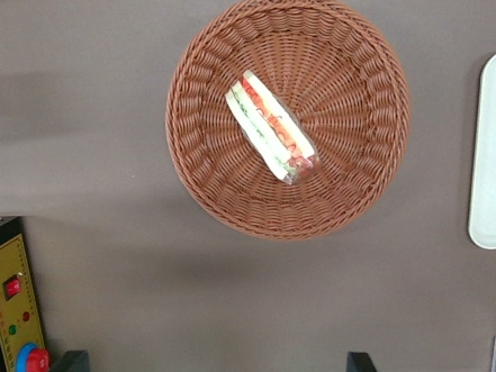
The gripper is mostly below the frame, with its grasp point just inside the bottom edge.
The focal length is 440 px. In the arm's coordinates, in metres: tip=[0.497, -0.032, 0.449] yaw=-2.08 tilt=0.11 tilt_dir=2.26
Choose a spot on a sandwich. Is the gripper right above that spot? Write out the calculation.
Sandwich: at (273, 127)
Going straight down, the gripper lands at: (256, 171)
Gap right in the picture ~ 0.023 m
Gap up in the picture ~ 0.064 m
Picture right, in the arm's axes = (cos(yaw), sin(yaw)) = (cos(-2.08), sin(-2.08)) = (-0.487, -0.873)
Picture up, in the arm's axes = (-sin(yaw), cos(yaw)) = (0.873, -0.487)
Move = gap right * picture right + gap up * picture up = 0.023 * (-0.487, -0.873) + 0.064 * (0.873, -0.487) = (0.045, -0.051) m
Goal = tip + move = (0.497, -0.032) + (0.045, -0.051) = (0.542, -0.083) m
Length of the move = sqrt(0.045**2 + (-0.051)**2) = 0.068 m
Lined up (within 0.02 m)? 0.068 >= 0.02, so no
